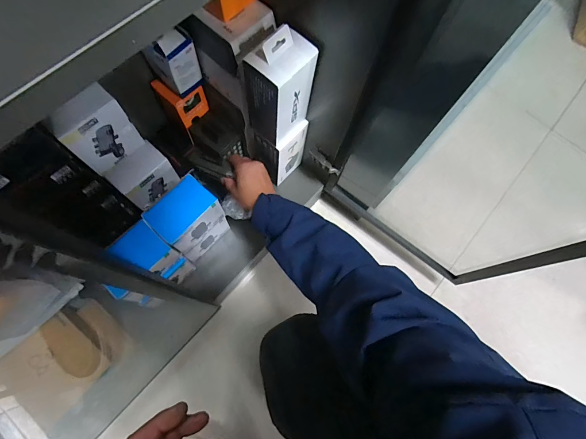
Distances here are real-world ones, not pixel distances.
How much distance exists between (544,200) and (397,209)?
43.3 cm

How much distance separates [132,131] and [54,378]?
1.756 ft

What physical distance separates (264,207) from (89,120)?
30.8 centimetres

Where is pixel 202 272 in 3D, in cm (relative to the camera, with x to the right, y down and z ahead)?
(-20.8, 12.1, 73.8)

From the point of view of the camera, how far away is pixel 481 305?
0.83 meters

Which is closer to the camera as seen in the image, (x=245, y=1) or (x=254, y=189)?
(x=245, y=1)

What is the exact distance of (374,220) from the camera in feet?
2.64

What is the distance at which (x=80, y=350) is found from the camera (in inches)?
27.68

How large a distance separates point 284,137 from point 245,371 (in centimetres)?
53.8

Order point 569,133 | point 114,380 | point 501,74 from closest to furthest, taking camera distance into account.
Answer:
point 114,380
point 569,133
point 501,74

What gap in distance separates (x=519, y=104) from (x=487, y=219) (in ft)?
1.63

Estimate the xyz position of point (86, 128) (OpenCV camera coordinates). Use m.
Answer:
(-0.327, -0.143, 0.509)

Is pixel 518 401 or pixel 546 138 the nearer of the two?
pixel 518 401

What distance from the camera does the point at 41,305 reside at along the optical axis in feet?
1.76

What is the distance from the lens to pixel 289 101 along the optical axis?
53.2 cm

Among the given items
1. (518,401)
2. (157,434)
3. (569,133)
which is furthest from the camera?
(569,133)

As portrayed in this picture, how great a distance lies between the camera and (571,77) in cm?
107.0

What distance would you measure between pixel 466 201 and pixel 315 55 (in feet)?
2.21

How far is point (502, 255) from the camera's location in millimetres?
875

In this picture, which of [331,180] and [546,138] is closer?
[331,180]

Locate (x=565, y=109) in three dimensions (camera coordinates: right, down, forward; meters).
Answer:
(0.882, -0.356, 1.038)

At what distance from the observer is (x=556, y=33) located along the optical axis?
1.09m

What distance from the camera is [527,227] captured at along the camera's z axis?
35.59 inches
